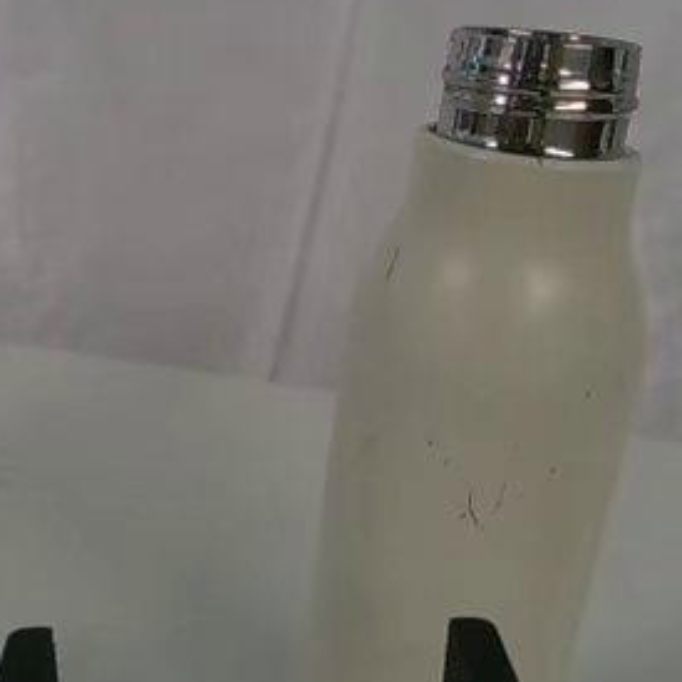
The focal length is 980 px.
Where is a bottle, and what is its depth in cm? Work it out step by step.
Location: (489, 378)
Edges: (335, 428), (615, 470)
Apparent span = sqrt((615 - 335)^2 + (470 - 428)^2) = 283 px
Physical span: about 6.2 cm
Distance = focal length * physical span / apparent span = 980 * 6.2 / 283 = 21.5 cm
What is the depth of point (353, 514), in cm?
22.9
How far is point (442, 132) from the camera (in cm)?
20.9
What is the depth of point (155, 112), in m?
0.608
